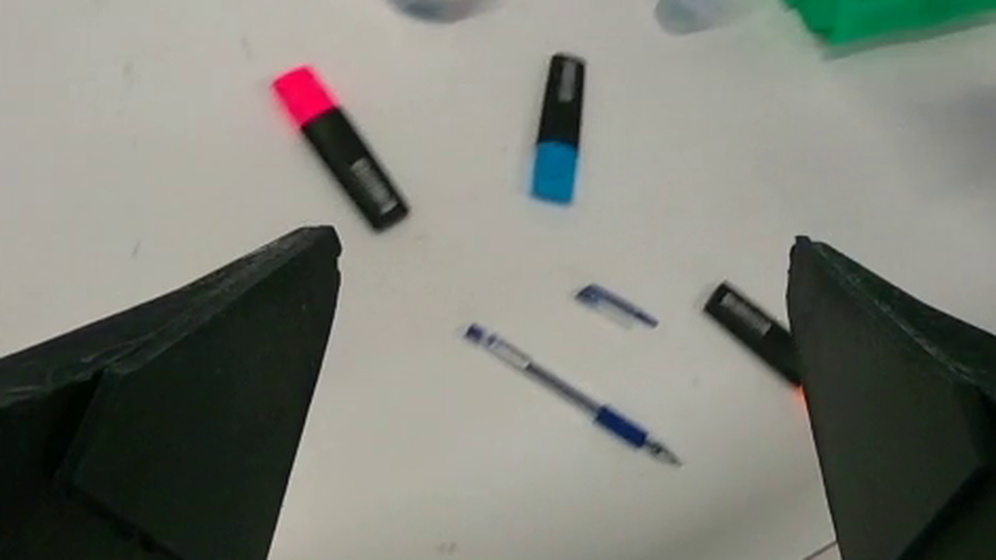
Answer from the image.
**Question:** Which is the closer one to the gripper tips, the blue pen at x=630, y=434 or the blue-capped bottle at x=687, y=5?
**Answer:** The blue pen.

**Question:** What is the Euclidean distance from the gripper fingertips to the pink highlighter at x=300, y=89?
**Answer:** Approx. 35.3 centimeters.

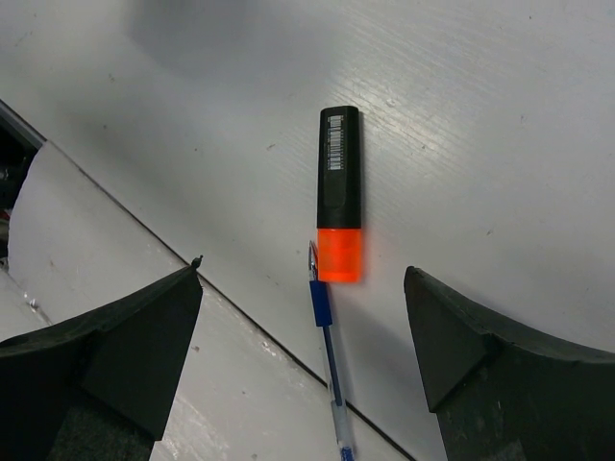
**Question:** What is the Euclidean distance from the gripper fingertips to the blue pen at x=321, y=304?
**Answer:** Approx. 9.2 centimeters.

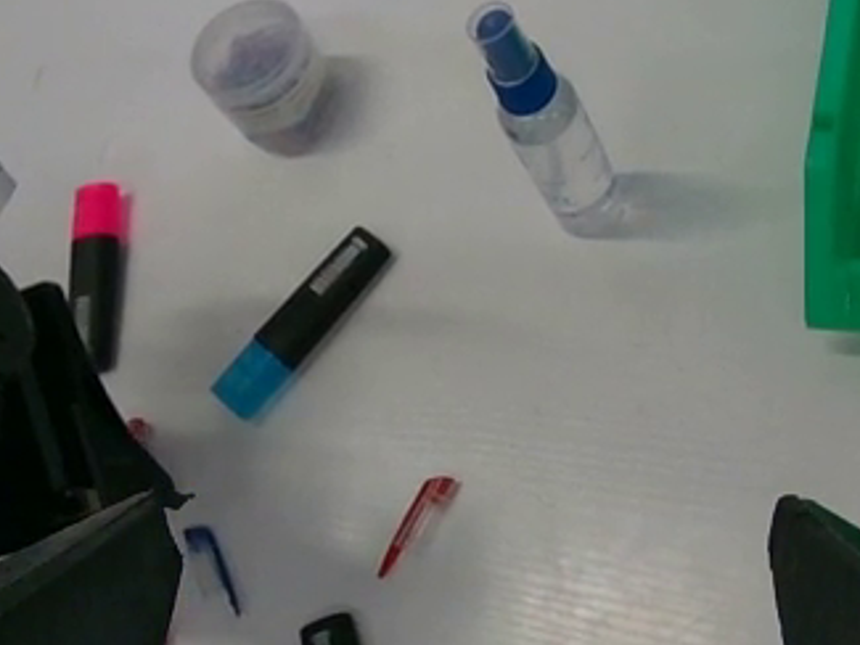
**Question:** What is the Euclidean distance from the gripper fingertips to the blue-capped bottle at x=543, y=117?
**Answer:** Approx. 26.1 centimeters.

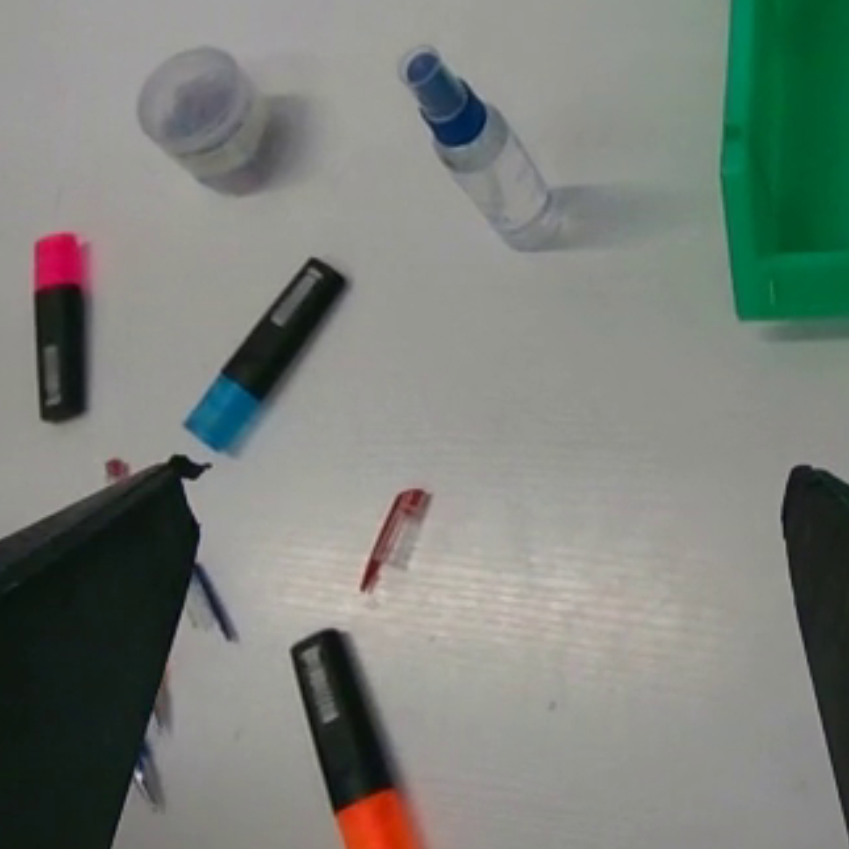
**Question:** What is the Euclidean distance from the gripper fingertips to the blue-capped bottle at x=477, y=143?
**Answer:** Approx. 27.6 centimeters.

